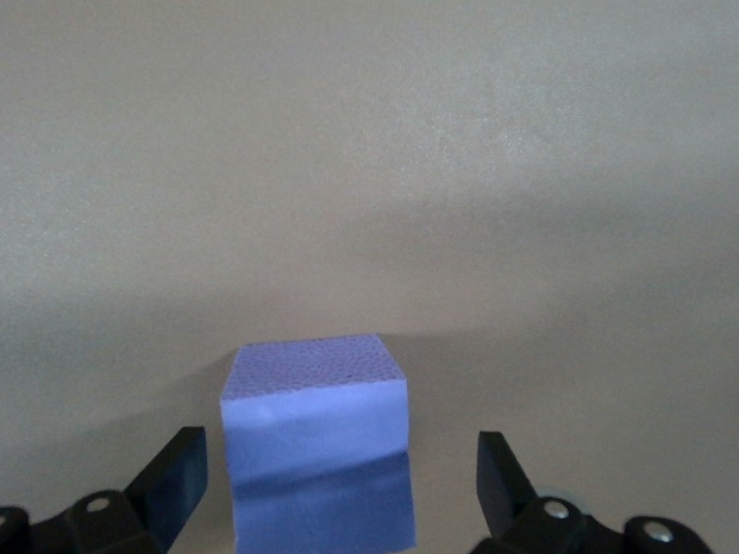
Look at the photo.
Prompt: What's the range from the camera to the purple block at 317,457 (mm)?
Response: 141 millimeters

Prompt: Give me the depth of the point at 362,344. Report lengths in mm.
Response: 188 millimeters

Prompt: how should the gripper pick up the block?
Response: close the jaws gently on its two opposite sides so it doesn't get squashed or slip.

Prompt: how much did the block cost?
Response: can't tell from the photo

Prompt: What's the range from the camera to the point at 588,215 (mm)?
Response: 213 millimeters

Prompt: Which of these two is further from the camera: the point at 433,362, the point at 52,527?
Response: the point at 433,362

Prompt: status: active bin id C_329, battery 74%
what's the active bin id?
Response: the active bin id is C_329.

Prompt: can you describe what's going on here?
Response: a bluish-purple block with a textured top sits on a plain greyish surface. two black gripper fingers are at the bottom of the view, one on either side of it. soft shadows fall across the surface and the front of the block.

